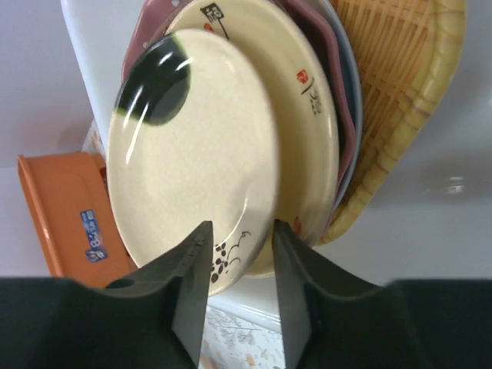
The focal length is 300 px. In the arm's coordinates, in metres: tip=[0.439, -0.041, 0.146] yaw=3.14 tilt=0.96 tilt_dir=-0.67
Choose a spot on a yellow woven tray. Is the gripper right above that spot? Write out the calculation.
Yellow woven tray: pixel (407, 41)
Where the gripper would land: (243, 226)
Gap right in the image: about 0.037 m
Gap up in the image: about 0.086 m
Image right, in the arm's axes = (cos(yaw), sin(yaw)) = (cos(3.14), sin(3.14)) = (-1.000, 0.002)
Image up, in the arm's axes = (-sin(yaw), cos(yaw)) = (-0.002, -1.000)
Move = gap right * image right + gap up * image up = 0.037 * (-1.000, 0.002) + 0.086 * (-0.002, -1.000) = (-0.037, -0.086) m
Goal = tip + move = (0.439, -0.041) + (-0.037, -0.086) = (0.402, -0.127) m
Length of the move = sqrt((-0.037)^2 + (-0.086)^2) = 0.094 m
Lined up (within 0.02 m)? 0.094 >= 0.02, so no
